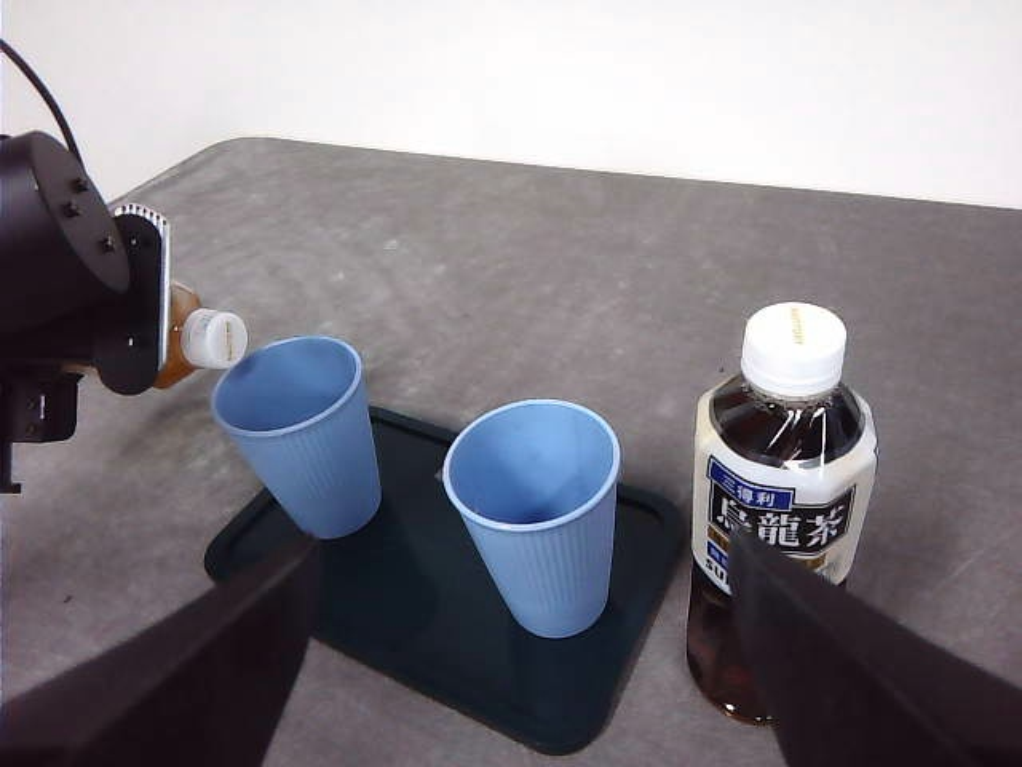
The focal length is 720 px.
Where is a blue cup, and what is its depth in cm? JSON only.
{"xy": [293, 408], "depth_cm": 44.3}
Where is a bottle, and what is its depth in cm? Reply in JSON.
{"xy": [786, 438], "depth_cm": 23.8}
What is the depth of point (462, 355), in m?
0.576
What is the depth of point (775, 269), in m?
0.613
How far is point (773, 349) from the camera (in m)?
0.231
